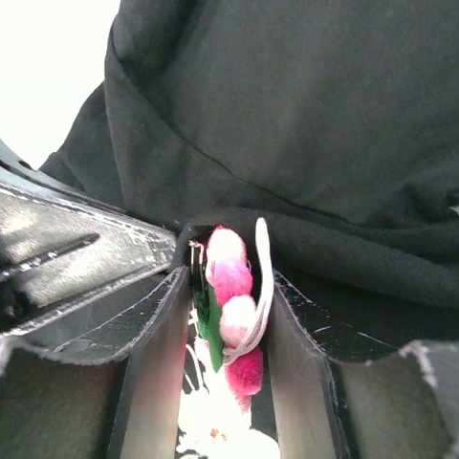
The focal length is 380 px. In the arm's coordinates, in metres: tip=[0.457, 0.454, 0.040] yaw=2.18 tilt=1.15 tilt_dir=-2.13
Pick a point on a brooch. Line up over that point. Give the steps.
Brooch: pixel (229, 306)
Where the gripper would land: (226, 274)
Gap right in the picture ≈ 0.013 m
Gap up in the picture ≈ -0.011 m
Picture right, in the arm's axes = (cos(yaw), sin(yaw)) = (cos(2.18), sin(2.18)) = (-0.572, 0.820)
Picture up, in the arm's axes = (-sin(yaw), cos(yaw)) = (-0.820, -0.572)
Move = gap right · picture right + gap up · picture up = 0.013 · (-0.572, 0.820) + (-0.011) · (-0.820, -0.572) = (0.002, 0.017) m
Goal = tip + move = (0.457, 0.454) + (0.002, 0.017) = (0.459, 0.471) m
Distance to move = √(0.002² + 0.017²) = 0.017 m
Lined up before the move (within 0.02 m)? 0.017 < 0.02, so yes
